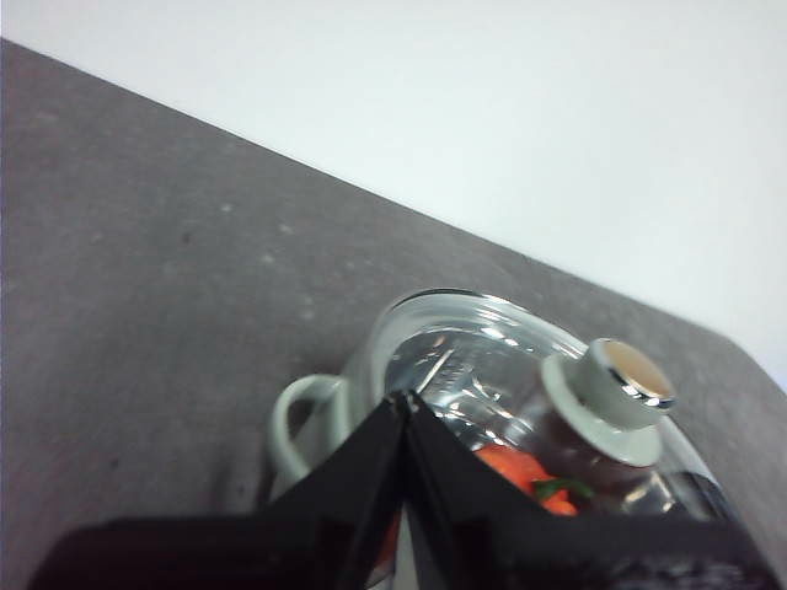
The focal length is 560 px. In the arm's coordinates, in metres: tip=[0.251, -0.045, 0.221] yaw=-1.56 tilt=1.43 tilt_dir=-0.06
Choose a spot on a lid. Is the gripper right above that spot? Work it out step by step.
Lid: pixel (492, 369)
Where the gripper would land: below the picture
Error right in the picture ≈ 0.118 m
Error up in the picture ≈ 0.202 m
Picture right, in the arm's axes = (cos(yaw), sin(yaw)) = (cos(-1.56), sin(-1.56)) = (0.011, -1.000)
Picture up, in the arm's axes = (-sin(yaw), cos(yaw)) = (1.000, 0.011)
Move = error right × picture right + error up × picture up = 0.118 × (0.011, -1.000) + 0.202 × (1.000, 0.011) = (0.203, -0.116) m
New position = tip + move = (0.251, -0.045) + (0.203, -0.116) = (0.454, -0.161) m
Distance to move = √(0.203² + (-0.116)²) = 0.234 m
Lined up (within 0.02 m)? 0.234 ≥ 0.02, so no
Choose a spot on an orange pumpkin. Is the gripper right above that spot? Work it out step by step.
Orange pumpkin: pixel (523, 473)
Where the gripper would land: below the picture
Error right in the picture ≈ 0.147 m
Error up in the picture ≈ 0.143 m
Picture right, in the arm's axes = (cos(yaw), sin(yaw)) = (cos(-1.56), sin(-1.56)) = (0.011, -1.000)
Picture up, in the arm's axes = (-sin(yaw), cos(yaw)) = (1.000, 0.011)
Move = error right × picture right + error up × picture up = 0.147 × (0.011, -1.000) + 0.143 × (1.000, 0.011) = (0.145, -0.145) m
New position = tip + move = (0.251, -0.045) + (0.145, -0.145) = (0.396, -0.190) m
Distance to move = √(0.145² + (-0.145)²) = 0.205 m
Lined up (within 0.02 m)? 0.205 ≥ 0.02, so no
